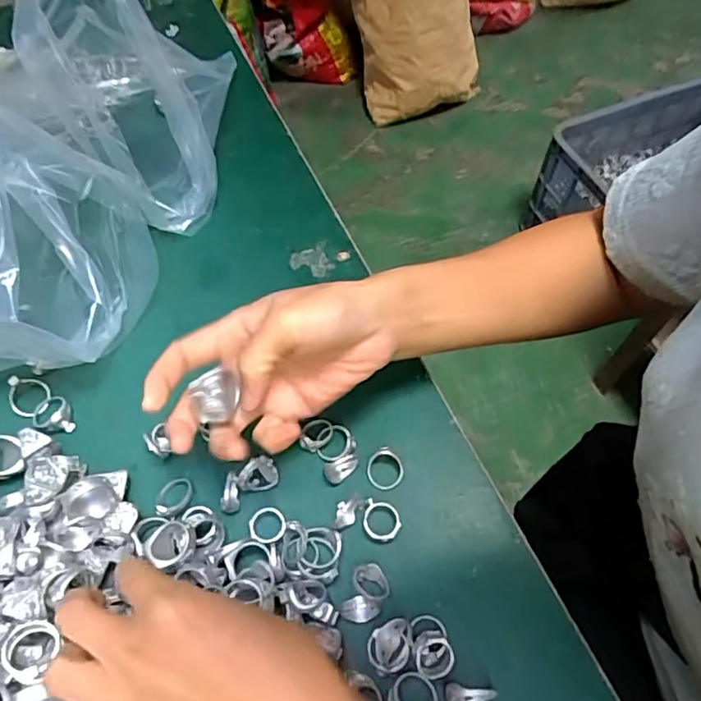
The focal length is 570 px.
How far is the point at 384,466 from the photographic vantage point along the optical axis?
1.187 ft

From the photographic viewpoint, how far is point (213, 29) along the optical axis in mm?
586

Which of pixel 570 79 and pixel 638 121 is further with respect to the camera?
pixel 570 79

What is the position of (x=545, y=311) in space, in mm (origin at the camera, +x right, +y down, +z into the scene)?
(127, -25, 371)

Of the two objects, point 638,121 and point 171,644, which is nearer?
point 171,644

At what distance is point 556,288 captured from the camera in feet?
1.202

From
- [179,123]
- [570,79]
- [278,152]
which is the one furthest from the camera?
[570,79]

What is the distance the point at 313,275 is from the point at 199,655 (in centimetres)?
28.5

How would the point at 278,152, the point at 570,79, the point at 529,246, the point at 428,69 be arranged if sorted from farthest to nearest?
the point at 570,79 → the point at 428,69 → the point at 278,152 → the point at 529,246

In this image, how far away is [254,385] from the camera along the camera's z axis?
29.3 centimetres

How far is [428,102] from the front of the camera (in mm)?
1532

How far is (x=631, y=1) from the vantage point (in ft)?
6.097

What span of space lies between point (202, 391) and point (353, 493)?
12.0cm

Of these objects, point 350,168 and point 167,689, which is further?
point 350,168

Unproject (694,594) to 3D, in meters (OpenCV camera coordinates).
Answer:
(0.177, 0.125, 0.291)

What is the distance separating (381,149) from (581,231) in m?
1.273

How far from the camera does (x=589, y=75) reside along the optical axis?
1.708 metres

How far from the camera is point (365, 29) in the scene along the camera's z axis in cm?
150.7

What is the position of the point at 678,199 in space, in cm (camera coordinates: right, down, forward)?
(17.9, -8.2, 31.0)

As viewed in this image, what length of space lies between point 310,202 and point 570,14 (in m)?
1.804

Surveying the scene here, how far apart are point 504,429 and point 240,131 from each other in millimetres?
806

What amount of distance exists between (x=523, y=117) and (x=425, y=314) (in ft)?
4.990

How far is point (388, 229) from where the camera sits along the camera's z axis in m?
1.449
